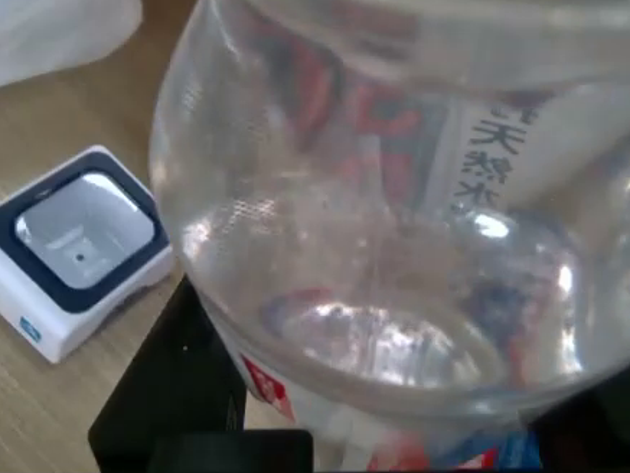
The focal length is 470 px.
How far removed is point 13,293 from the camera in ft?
0.965

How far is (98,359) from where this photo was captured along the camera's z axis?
13.78 inches

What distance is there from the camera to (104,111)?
44.2cm

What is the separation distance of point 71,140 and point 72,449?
0.821 ft

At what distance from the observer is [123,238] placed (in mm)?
338

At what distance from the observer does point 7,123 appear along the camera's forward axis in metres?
0.394

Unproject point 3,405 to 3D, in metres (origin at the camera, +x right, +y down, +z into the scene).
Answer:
(-0.203, 0.111, 0.312)

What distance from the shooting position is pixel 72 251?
0.319 m

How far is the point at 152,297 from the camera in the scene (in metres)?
0.387

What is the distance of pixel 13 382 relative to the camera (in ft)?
1.051

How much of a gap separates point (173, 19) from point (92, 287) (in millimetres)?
352

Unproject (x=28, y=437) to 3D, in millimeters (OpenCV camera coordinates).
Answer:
(-186, 131, 311)

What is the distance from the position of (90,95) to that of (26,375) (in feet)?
0.840

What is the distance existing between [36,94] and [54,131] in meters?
0.042

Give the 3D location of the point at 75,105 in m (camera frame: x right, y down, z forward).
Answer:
(-0.219, -0.120, 0.432)

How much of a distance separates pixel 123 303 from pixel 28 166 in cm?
13.7

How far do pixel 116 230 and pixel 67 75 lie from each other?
0.662 ft

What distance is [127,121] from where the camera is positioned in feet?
1.470
